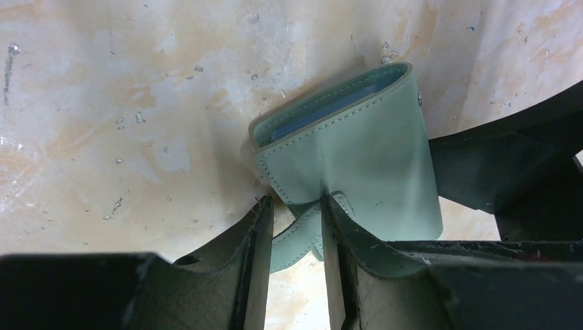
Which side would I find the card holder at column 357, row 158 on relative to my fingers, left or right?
right

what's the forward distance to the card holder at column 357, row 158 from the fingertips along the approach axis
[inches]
0.4 inches

